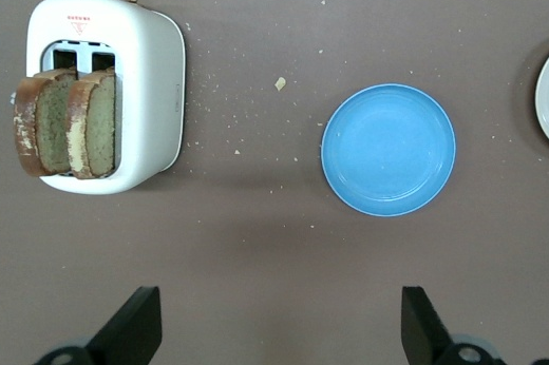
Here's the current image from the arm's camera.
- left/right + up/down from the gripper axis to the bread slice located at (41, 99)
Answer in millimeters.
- left: 239 millimetres, up: 82 millimetres
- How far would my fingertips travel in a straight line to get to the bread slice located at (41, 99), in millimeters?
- 336 millimetres
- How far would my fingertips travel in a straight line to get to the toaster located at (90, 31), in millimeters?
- 388 millimetres
